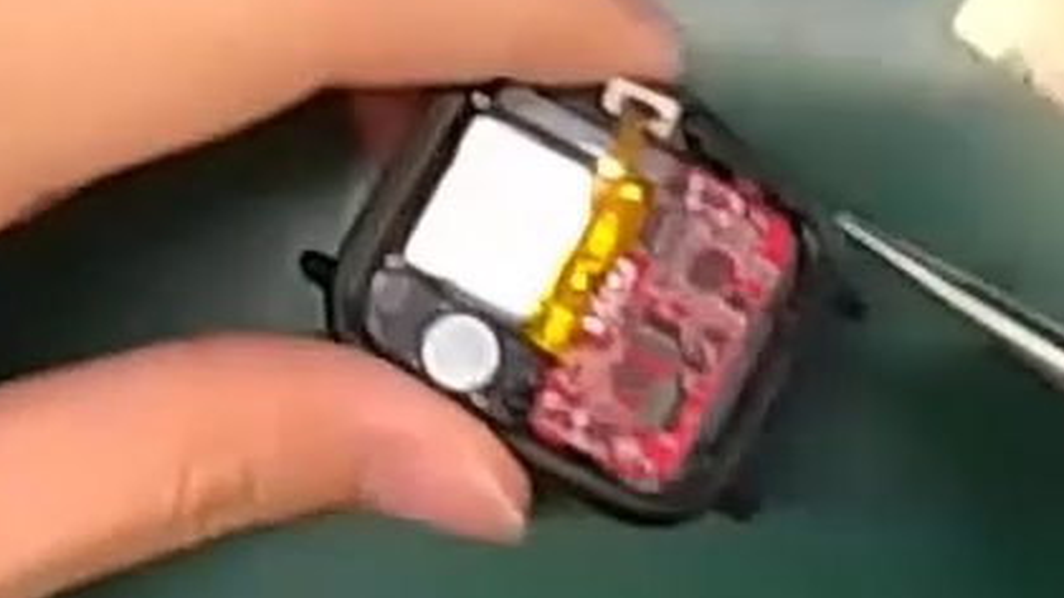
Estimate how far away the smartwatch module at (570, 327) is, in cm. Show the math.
Edge pixels: (396, 150), (774, 416)
Real size ≈ 4.5 cm
Size in the image = √((774 - 396)² + (416 - 150)²) = 462 px
Focal length ≈ 2020 px
Distance from the camera = focal length · real size / size in the image = 2020 · 4.5 / 462 = 19.7 cm
